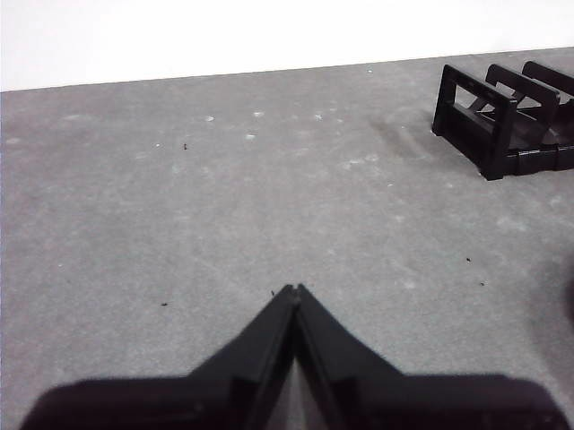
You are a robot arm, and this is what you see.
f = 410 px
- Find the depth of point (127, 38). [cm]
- about 65.6 cm
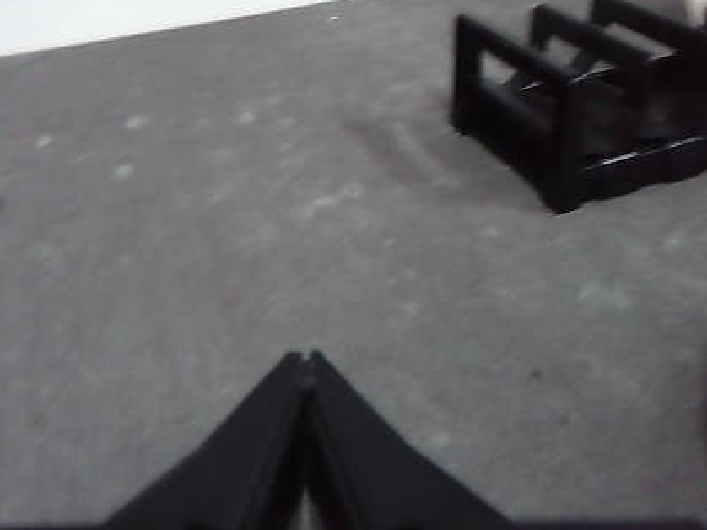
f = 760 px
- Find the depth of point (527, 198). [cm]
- about 43.6 cm
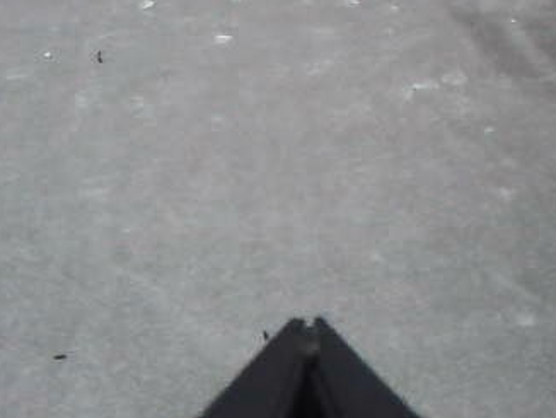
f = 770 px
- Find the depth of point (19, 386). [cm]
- about 26.9 cm
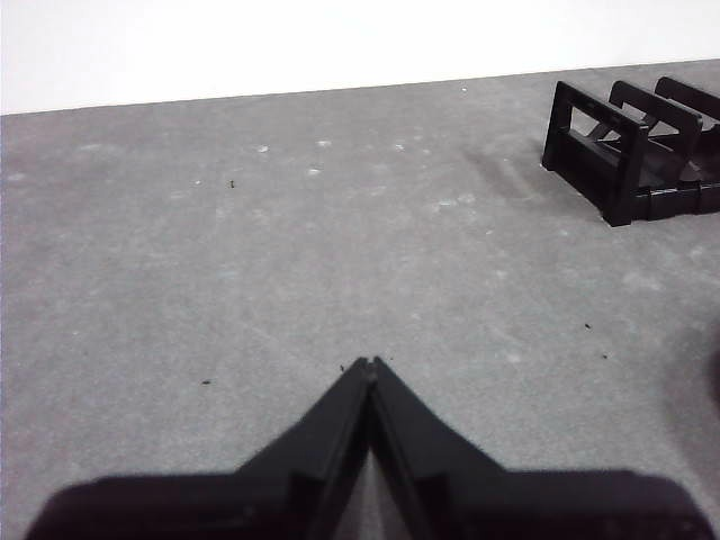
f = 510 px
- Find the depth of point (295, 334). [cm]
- about 30.2 cm
